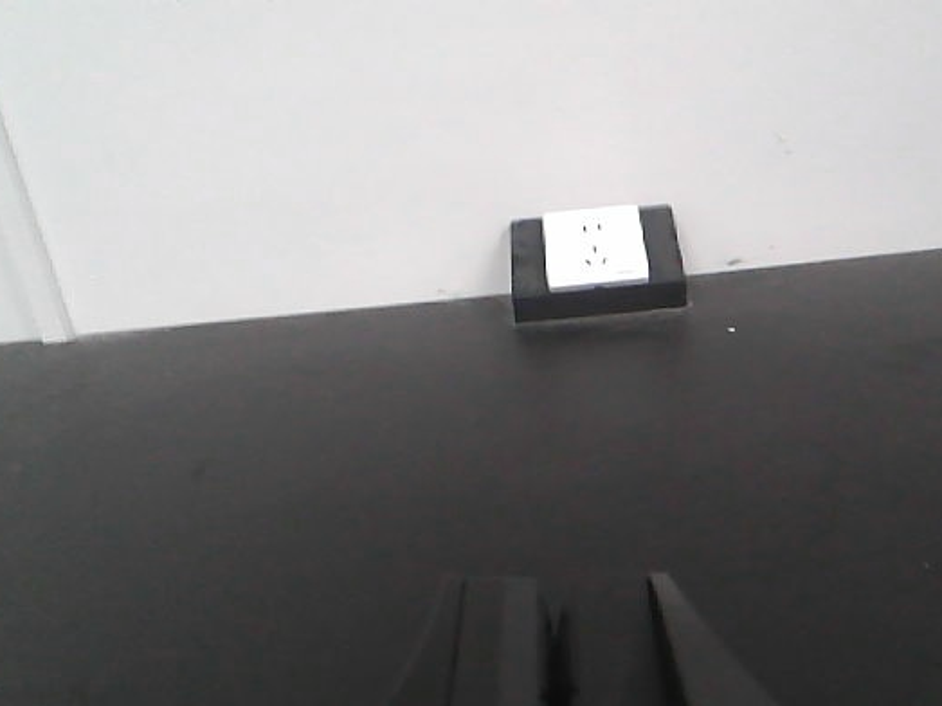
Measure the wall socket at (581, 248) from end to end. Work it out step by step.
Real size ≈ 8.7 cm
Edge pixels: (544, 253), (644, 242)
Size in the image = √((644 − 544)² + (253 − 242)²) = 101 px
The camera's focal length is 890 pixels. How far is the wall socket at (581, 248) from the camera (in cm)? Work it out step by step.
Distance = focal length × real size / size in the image = 890 × 8.7 / 101 = 76.7 cm
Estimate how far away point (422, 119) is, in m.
0.772
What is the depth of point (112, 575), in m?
0.461
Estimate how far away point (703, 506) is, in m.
0.463
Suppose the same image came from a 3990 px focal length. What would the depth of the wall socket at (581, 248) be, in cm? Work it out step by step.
Distance = focal length × real size / size in the image = 3990 × 8.7 / 101 = 343.7 cm
